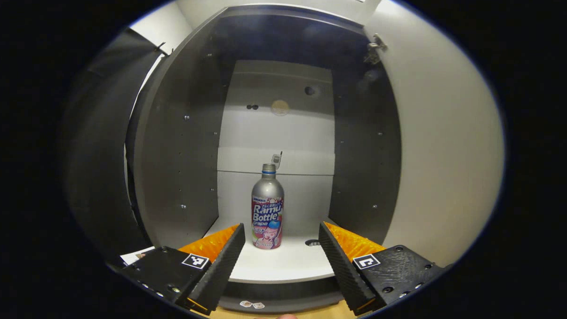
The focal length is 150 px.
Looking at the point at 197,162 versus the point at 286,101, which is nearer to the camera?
the point at 197,162

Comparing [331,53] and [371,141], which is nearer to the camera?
[371,141]

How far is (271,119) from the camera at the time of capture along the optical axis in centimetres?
40.9

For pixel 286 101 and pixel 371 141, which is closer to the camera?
pixel 371 141

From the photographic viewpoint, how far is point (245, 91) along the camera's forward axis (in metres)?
0.403

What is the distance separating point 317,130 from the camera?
16.75 inches

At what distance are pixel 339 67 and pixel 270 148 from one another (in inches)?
14.40

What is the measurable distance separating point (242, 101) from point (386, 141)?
38.5cm

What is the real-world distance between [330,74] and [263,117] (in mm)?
311

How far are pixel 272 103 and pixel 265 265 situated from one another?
1.459 ft

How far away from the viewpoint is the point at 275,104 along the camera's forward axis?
0.413 m

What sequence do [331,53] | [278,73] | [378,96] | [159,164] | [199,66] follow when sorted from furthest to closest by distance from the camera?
[278,73] → [331,53] → [378,96] → [199,66] → [159,164]

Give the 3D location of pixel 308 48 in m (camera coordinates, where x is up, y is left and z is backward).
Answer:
(0.353, -0.068, -0.306)

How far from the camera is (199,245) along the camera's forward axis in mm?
85

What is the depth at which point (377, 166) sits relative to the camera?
0.786ft

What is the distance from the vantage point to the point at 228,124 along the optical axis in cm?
39.2

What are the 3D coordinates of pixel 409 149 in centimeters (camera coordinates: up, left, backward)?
(1.7, -18.2, -16.1)

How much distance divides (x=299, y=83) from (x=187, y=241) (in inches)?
21.34

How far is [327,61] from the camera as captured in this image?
1.215ft

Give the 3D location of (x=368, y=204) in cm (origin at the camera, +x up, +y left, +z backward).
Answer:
(-10.3, -17.0, -25.4)

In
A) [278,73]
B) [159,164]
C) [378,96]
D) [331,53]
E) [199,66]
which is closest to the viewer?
[159,164]

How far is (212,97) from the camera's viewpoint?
0.287 m

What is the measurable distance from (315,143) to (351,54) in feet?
1.039
